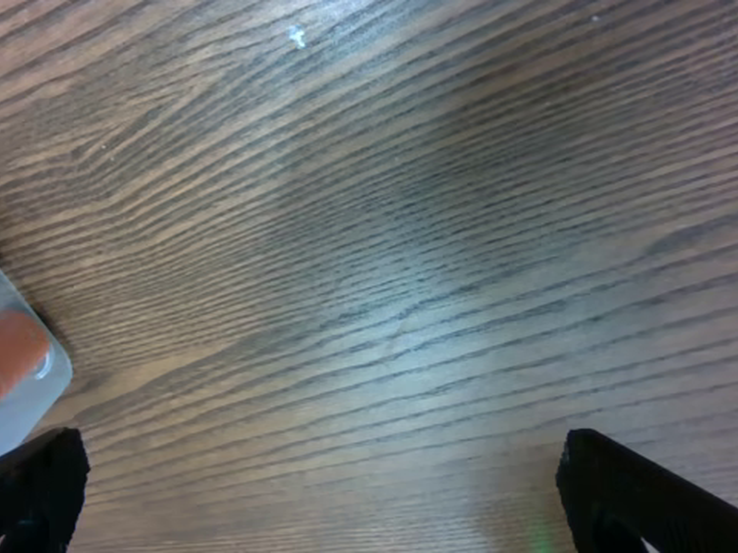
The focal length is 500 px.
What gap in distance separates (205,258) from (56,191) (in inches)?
2.42

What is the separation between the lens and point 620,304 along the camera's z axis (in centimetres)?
17.4

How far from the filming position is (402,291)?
0.591 feet

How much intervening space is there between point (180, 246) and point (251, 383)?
2.66 inches

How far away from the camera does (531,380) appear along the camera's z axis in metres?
0.193

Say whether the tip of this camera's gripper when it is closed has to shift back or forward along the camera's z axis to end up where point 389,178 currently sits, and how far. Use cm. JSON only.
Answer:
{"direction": "forward", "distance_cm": 6.5}

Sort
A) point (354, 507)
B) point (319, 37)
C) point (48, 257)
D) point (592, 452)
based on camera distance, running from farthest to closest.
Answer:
point (354, 507) > point (48, 257) > point (319, 37) > point (592, 452)

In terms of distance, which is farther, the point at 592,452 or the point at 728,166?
the point at 728,166

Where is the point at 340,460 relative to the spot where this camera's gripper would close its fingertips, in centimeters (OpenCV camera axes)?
(-0.3, 5.0, 13.4)

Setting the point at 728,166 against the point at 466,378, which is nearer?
the point at 728,166

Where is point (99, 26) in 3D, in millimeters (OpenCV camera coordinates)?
(-83, -77, 144)

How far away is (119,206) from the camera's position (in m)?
0.174

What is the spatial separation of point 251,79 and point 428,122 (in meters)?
0.055

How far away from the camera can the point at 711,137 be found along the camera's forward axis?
0.145 meters

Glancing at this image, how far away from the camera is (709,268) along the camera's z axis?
164 mm

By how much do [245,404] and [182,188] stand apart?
0.334ft

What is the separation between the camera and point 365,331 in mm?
191

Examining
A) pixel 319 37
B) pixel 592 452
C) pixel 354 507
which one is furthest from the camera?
pixel 354 507

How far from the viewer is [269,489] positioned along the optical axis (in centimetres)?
24.5

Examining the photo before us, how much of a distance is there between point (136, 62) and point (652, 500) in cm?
16.7

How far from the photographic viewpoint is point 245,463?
0.238m

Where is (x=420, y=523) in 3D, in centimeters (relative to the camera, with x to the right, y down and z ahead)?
(2.4, 11.9, 24.4)

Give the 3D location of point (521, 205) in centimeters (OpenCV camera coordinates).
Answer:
(4.7, -2.2, 16.0)

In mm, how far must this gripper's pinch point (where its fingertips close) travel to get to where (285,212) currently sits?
95

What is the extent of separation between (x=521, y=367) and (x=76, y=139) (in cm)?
18.0

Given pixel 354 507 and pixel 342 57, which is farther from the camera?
pixel 354 507

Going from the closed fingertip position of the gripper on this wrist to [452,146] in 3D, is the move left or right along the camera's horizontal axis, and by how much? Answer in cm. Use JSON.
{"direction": "right", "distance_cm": 3.5}
